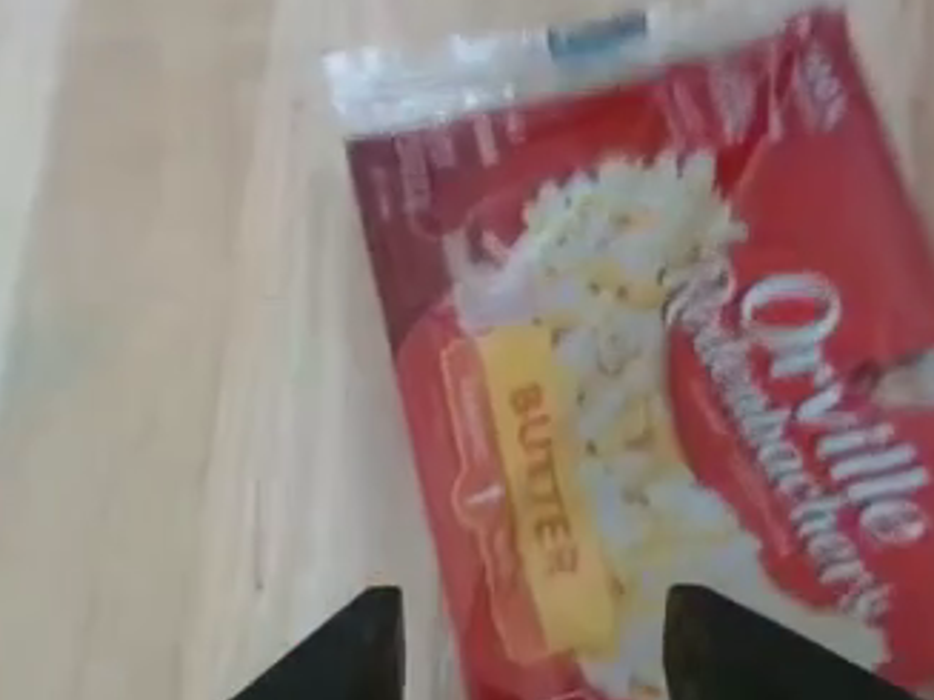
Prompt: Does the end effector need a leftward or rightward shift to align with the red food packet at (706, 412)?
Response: Right.

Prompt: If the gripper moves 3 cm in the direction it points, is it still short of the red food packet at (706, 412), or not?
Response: Yes.

